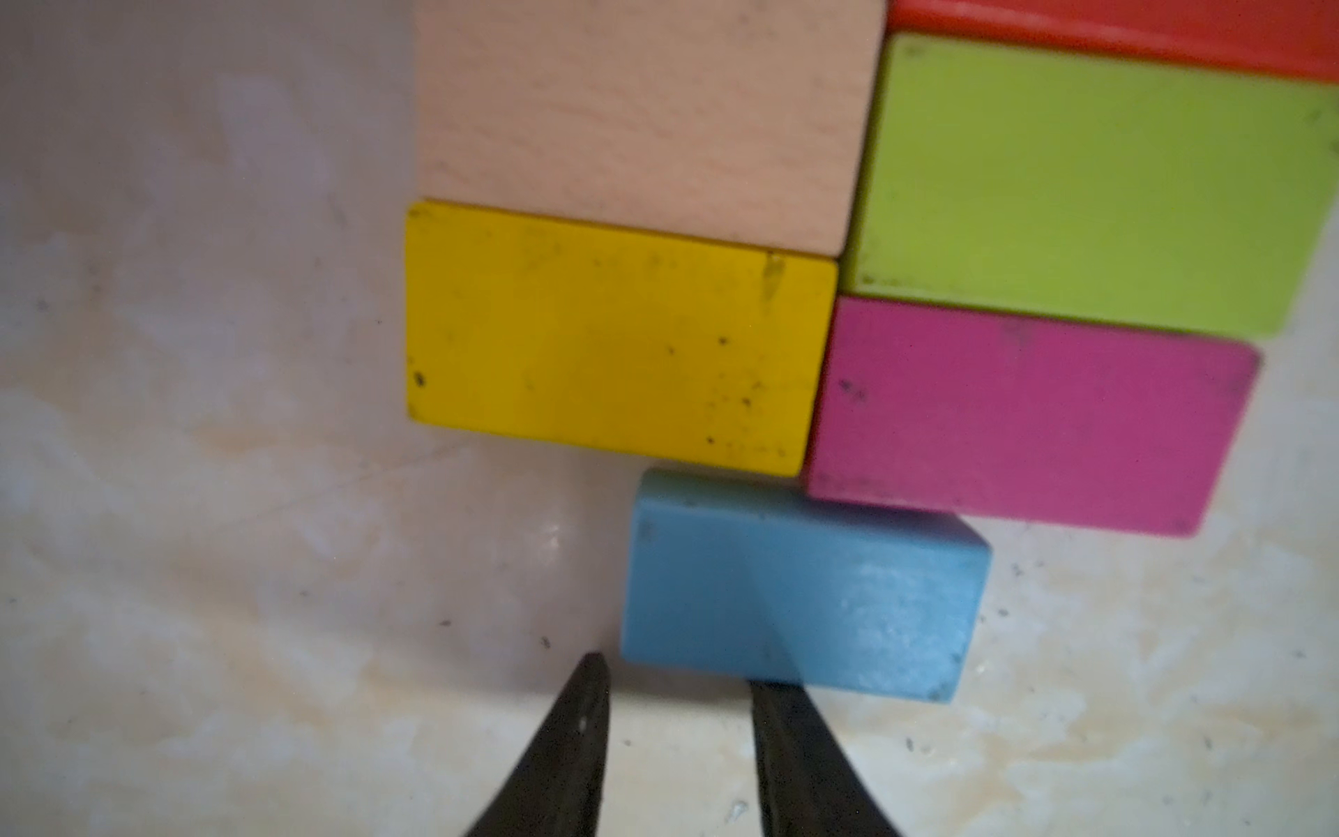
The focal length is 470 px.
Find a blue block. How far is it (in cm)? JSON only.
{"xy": [783, 588], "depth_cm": 7.8}
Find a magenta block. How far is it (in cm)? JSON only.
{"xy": [983, 413], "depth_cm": 6.9}
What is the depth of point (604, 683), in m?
0.09
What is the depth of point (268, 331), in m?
0.08
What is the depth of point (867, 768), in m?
0.10
